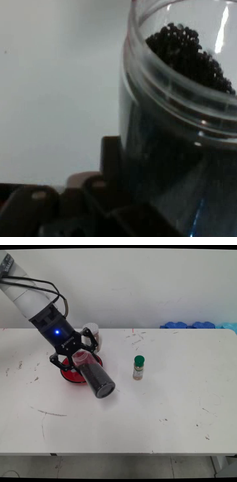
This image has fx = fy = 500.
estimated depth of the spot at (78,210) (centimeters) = 13.9
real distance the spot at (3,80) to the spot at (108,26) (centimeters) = 8.2
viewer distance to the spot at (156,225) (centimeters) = 11.2
